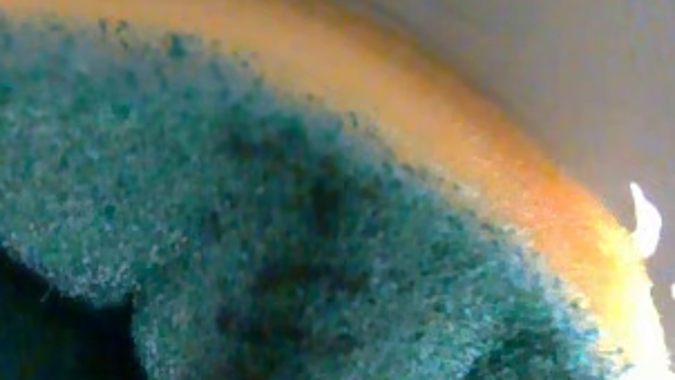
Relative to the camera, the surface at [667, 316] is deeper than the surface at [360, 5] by 0.023 m.
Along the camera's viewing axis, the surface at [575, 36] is 0.080 m out.
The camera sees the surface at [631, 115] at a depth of 0.085 m.
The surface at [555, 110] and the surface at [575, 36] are 0.008 m apart.
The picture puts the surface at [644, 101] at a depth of 0.084 m.
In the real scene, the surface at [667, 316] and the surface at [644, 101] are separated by 0.030 m, point to point.
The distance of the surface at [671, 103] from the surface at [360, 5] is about 0.035 m.
